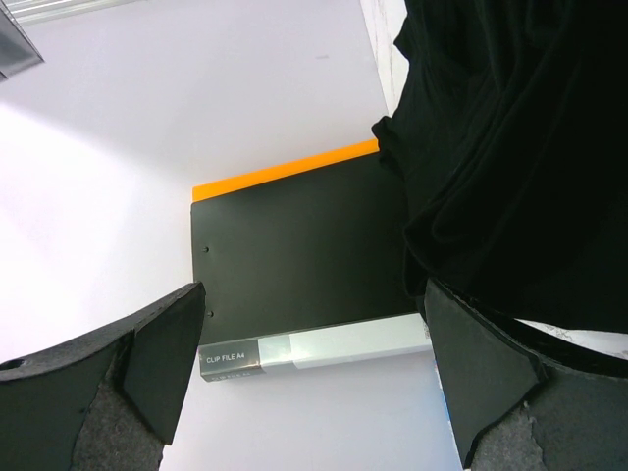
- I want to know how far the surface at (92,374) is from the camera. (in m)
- Roughly 0.073 m
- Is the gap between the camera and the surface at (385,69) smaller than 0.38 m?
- Nope
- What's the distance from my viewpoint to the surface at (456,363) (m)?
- Roughly 0.115 m
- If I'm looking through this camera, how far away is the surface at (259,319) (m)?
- Roughly 0.465 m
